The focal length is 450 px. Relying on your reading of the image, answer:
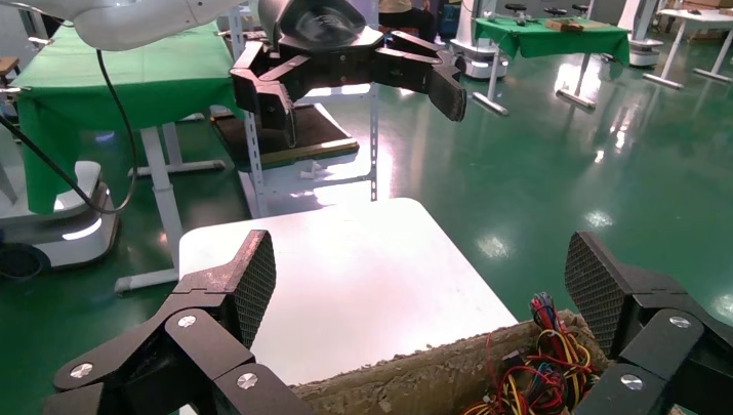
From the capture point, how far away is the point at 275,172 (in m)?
1.84

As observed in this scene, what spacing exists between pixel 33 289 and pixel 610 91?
14.955 feet

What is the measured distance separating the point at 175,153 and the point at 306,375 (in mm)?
2110

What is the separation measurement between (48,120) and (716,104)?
16.162ft

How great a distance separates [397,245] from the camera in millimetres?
1008

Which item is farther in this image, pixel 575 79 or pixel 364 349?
pixel 575 79

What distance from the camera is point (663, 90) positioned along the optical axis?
422.0 centimetres

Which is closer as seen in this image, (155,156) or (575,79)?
(155,156)

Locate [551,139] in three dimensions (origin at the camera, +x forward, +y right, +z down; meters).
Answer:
(3.181, 1.341, -0.490)

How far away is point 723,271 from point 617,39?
7.271ft

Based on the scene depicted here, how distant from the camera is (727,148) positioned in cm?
312.3

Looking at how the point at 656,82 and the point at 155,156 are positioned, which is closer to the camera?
the point at 155,156

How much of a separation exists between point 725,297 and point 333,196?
174.4cm

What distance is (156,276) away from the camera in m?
1.81

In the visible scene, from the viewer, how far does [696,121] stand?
3.56 meters

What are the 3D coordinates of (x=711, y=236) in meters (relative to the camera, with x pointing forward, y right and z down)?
(2.201, 1.792, 0.149)

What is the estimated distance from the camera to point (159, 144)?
1.51 meters

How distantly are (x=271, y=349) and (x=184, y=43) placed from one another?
1.34 metres

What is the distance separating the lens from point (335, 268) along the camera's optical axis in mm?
942

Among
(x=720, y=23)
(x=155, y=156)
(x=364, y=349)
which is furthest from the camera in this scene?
(x=720, y=23)

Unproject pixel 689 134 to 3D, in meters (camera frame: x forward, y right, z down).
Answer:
(3.309, 2.497, -0.564)

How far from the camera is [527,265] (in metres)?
2.00

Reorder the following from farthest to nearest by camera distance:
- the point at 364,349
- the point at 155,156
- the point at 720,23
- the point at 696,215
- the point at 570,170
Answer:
the point at 720,23
the point at 570,170
the point at 696,215
the point at 155,156
the point at 364,349
